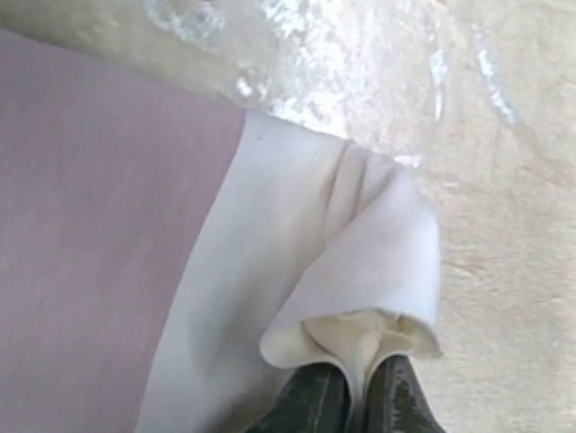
[request] Checking: how far is pixel (284, 379) from my camera right now?
A) 0.241 m
B) 0.150 m
[reply] B)
[request] Judging from the image, how far is pixel (284, 379) from pixel (42, 86)?
A) 0.035 m
B) 0.064 m
C) 0.011 m
D) 0.019 m
[reply] B)
[request] Quick one: pixel (414, 390) nearer the lens than pixel (310, 311)?
A) No
B) Yes
[reply] B)
[request] What's the distance from my viewpoint to pixel (172, 430)?
A) 0.083 m
B) 0.146 m
[reply] B)
[request] How far is pixel (250, 61) from where the picture was taken?
A) 0.152 m
B) 0.314 m
C) 0.651 m
[reply] A)
[request] How far from the camera would you say pixel (99, 381) is?
A) 0.333 m
B) 0.218 m
C) 0.143 m
D) 0.093 m
[reply] C)
